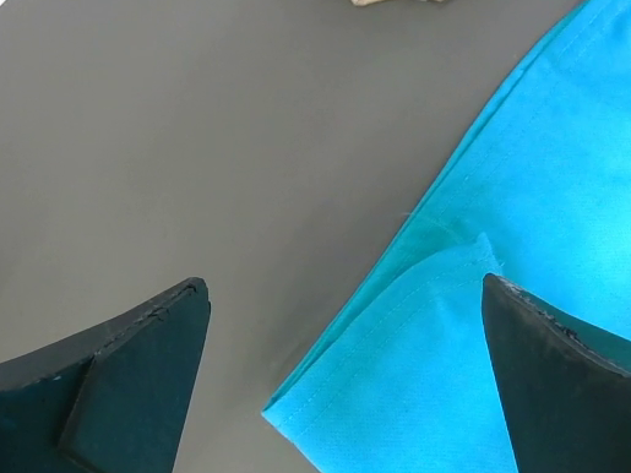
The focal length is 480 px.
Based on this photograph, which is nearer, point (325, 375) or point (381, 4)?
point (325, 375)

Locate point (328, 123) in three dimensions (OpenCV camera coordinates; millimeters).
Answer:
(7, -58, 242)

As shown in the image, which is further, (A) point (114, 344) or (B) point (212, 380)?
(B) point (212, 380)

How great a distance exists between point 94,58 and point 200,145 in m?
0.081

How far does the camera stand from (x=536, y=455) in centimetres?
10.5

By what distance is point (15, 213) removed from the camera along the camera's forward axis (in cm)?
25.9

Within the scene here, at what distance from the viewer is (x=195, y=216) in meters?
0.245

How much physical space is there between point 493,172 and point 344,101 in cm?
8.2

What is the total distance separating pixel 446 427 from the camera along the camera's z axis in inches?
8.40

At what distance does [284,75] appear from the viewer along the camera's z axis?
0.249 metres

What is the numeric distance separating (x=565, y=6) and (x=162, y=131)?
8.58 inches

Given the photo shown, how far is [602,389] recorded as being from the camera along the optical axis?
0.077m

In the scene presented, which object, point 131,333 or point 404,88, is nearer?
point 131,333

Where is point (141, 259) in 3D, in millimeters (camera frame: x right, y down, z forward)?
(-88, 11, 246)

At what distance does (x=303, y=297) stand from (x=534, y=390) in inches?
5.47

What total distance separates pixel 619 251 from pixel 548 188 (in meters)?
0.044

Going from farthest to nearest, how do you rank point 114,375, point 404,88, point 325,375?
1. point 404,88
2. point 325,375
3. point 114,375

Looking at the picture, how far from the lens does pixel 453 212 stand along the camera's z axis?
0.226m

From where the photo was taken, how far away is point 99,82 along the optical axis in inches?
10.34

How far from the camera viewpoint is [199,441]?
0.756 feet

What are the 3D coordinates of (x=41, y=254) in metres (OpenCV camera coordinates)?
(-0.142, 0.009, 0.254)

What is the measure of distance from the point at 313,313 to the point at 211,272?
0.055 meters

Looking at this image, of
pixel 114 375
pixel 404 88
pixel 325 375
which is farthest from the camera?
pixel 404 88
